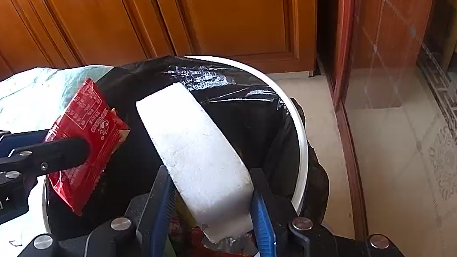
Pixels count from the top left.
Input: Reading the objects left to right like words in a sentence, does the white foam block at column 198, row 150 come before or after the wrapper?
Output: after
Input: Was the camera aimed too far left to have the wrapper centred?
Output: no
